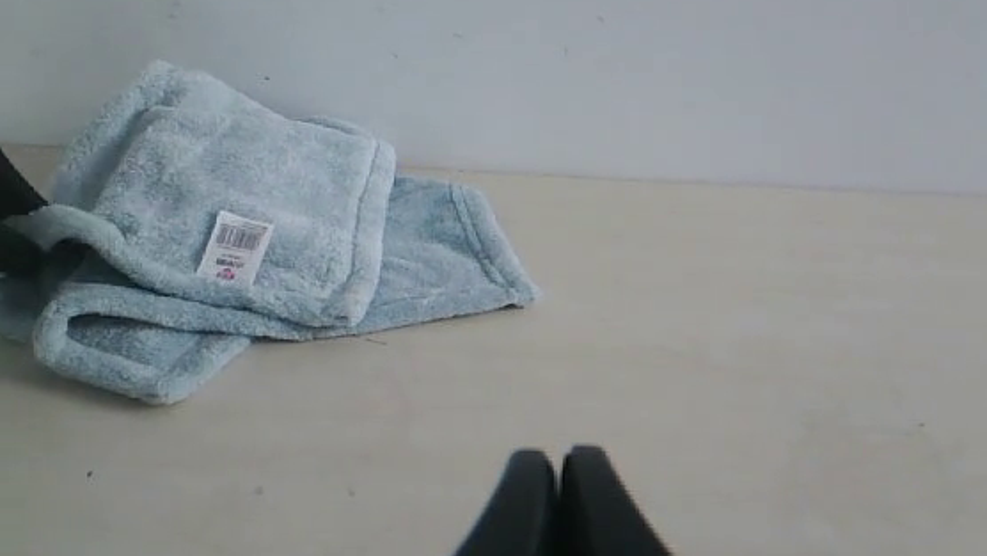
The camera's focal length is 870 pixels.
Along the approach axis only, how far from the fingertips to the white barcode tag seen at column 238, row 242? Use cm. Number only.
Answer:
35.9
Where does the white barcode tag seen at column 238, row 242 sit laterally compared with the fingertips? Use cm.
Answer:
17.4 left
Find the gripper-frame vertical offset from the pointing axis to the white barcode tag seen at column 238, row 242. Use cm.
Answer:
7.6 down
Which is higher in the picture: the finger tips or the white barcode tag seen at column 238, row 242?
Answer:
the white barcode tag seen at column 238, row 242
